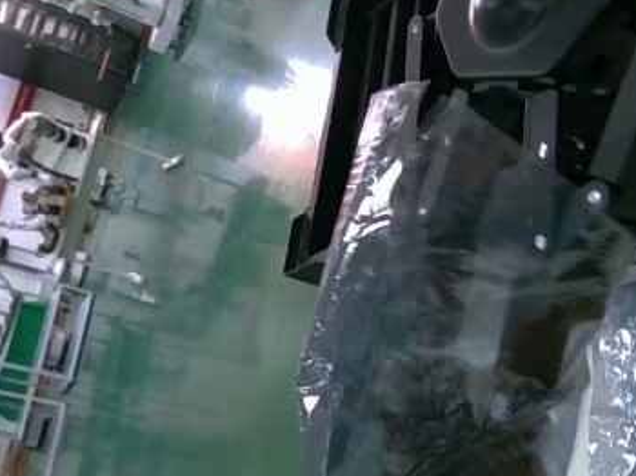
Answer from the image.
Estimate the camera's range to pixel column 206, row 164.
4.61 metres.
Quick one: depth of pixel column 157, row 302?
Close to 4.71 metres.
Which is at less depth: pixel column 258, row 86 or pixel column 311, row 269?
Pixel column 311, row 269.
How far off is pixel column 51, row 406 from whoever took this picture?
Close to 6.08 metres.
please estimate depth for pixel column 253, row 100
4.16 metres or so.
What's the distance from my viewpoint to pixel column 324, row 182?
Approximately 0.70 metres.
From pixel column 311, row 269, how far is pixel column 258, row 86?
The distance is about 3.68 metres.
